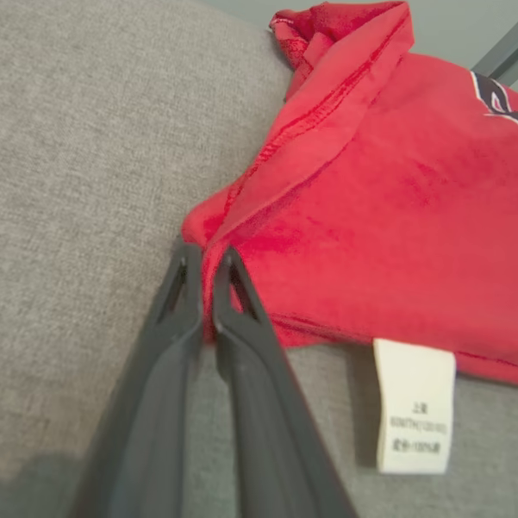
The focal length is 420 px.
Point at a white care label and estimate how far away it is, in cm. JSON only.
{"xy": [414, 365], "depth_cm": 11.7}
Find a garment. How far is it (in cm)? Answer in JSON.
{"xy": [471, 221], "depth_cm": 17.7}
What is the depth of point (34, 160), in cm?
12.5
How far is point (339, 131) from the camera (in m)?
0.17
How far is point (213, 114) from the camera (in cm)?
16.6
